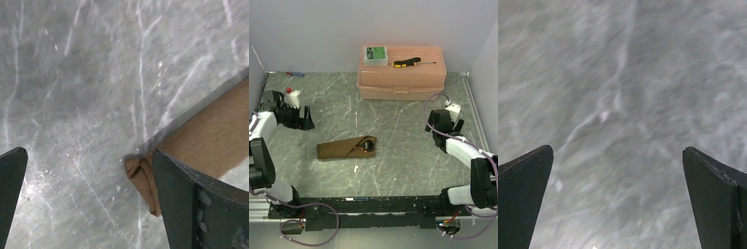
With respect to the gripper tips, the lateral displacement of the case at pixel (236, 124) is 6.4in to the right.
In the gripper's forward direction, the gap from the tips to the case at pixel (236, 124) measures 3.2in.
